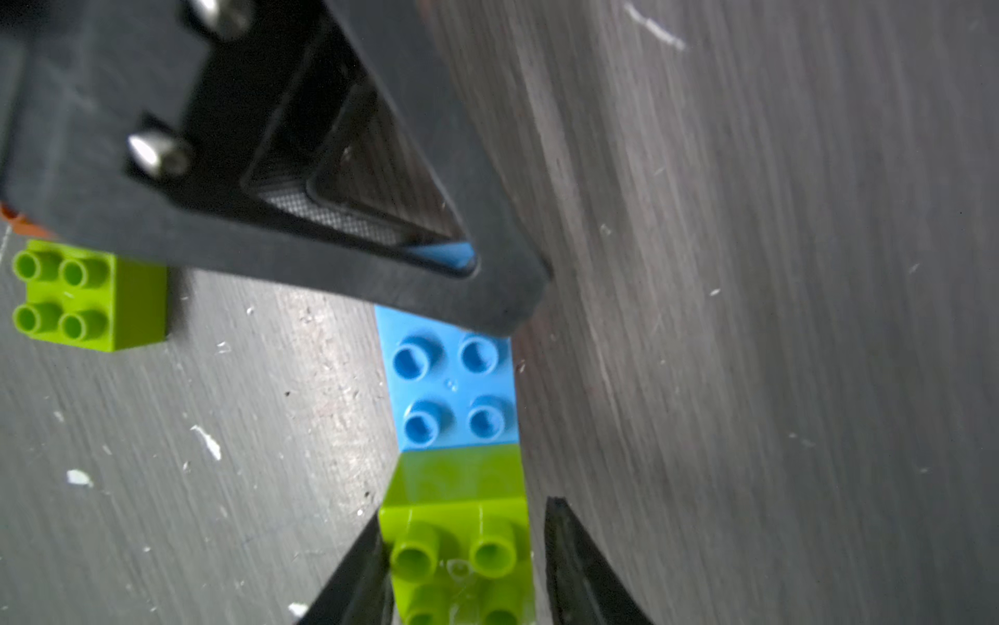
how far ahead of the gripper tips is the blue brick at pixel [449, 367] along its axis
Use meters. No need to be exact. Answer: ~0.01 m
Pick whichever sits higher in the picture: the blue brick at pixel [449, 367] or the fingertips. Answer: the blue brick at pixel [449, 367]
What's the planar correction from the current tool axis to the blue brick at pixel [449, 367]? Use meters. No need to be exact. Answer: 0.01 m to the left, 0.04 m up
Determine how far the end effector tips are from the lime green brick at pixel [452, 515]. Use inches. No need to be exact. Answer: ~1 in
